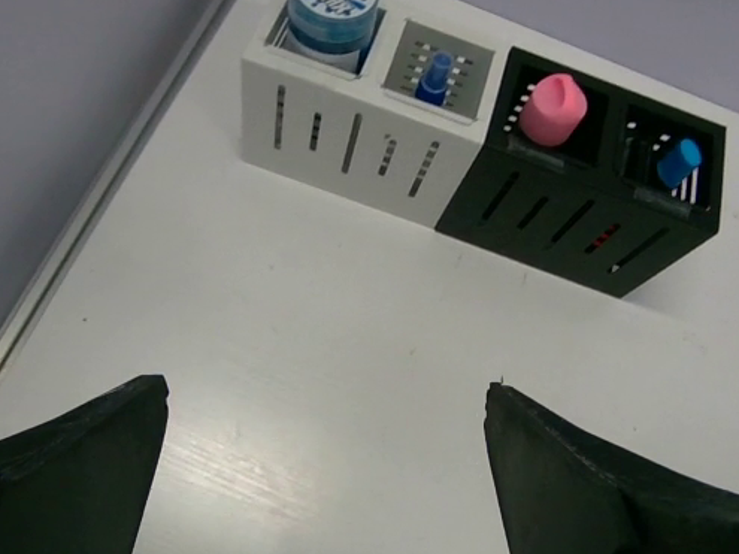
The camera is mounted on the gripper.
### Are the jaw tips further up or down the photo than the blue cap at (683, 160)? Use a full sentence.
In the photo, the jaw tips appear further down.

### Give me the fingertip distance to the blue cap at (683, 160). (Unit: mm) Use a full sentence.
The Euclidean distance from the gripper fingertips to the blue cap at (683, 160) is 431 mm.

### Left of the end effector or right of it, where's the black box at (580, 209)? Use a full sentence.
For alignment with the black box at (580, 209), the direction of travel is right.

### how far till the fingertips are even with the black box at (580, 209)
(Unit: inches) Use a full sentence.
Depth-wise, along the approach, the black box at (580, 209) lies in front of the fingers by 11.0 in.

